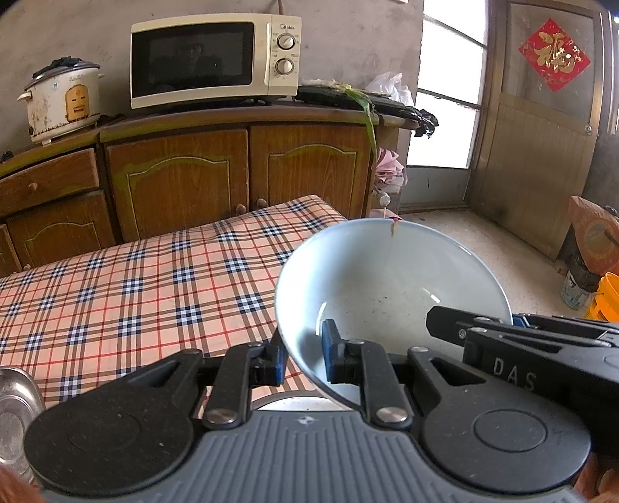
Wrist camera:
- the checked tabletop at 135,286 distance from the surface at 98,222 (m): 0.34
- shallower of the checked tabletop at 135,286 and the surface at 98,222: checked tabletop at 135,286
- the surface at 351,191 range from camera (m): 0.85
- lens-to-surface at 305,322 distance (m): 0.15
